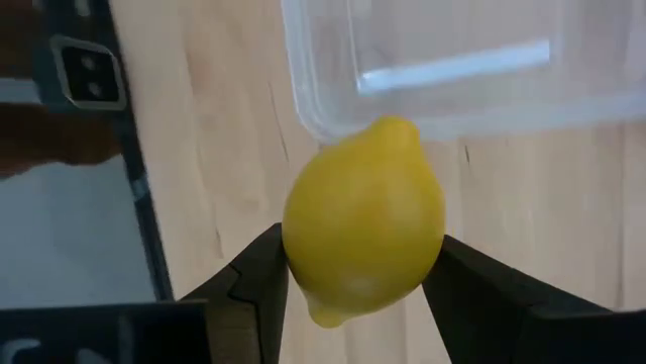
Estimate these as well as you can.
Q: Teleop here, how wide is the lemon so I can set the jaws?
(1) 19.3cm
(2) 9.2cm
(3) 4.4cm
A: 3
